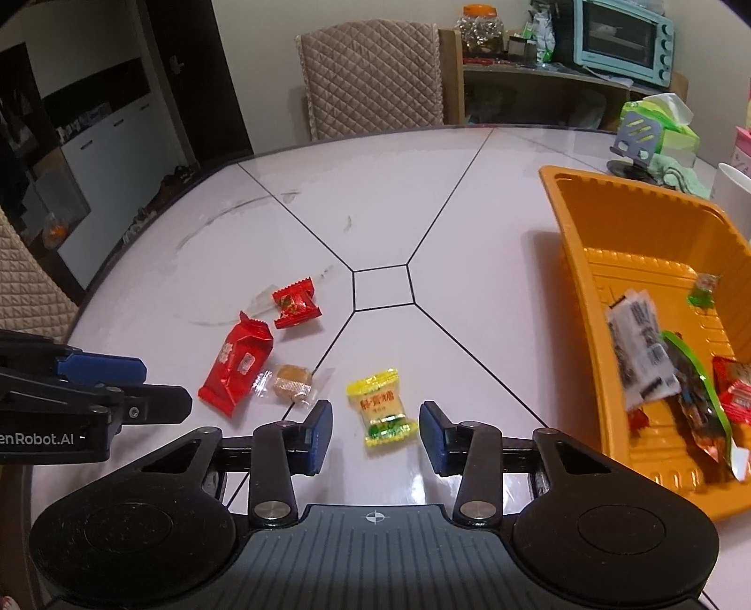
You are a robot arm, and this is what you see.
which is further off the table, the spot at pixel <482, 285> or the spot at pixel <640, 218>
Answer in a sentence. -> Of the spot at pixel <482, 285> and the spot at pixel <640, 218>, the spot at pixel <640, 218> is higher.
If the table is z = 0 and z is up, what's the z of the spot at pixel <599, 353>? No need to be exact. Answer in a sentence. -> Measured up from the table, the spot at pixel <599, 353> is at 0.07 m.
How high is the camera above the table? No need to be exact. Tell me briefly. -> The camera is 0.19 m above the table.
